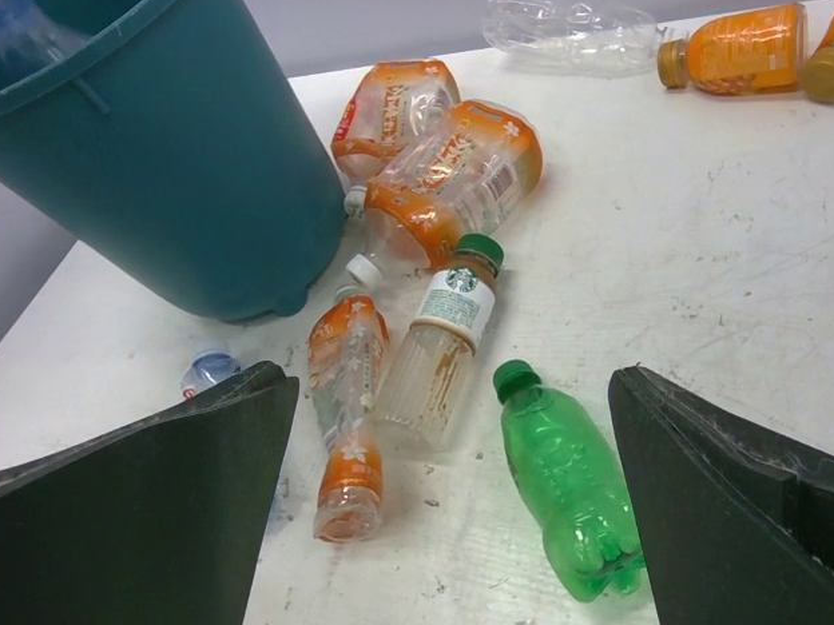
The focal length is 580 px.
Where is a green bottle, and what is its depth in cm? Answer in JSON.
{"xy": [566, 468], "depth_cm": 31.5}
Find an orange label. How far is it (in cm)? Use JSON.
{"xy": [746, 47], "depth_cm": 48.3}
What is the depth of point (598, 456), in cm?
31.8
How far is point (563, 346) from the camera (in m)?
0.429
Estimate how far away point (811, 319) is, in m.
0.380
